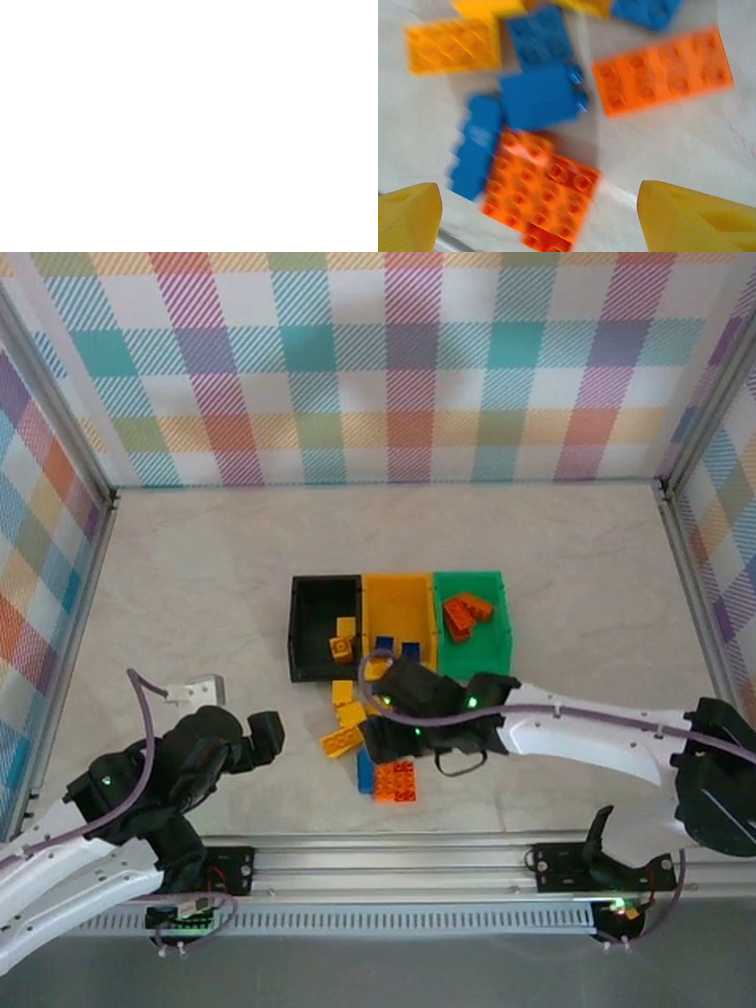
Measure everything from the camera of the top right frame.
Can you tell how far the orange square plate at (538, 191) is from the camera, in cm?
16.4 centimetres
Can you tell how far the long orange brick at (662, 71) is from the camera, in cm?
13.9 centimetres
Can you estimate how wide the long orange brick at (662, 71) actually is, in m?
0.031 metres
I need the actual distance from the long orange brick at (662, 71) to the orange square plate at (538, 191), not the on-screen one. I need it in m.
0.098 metres
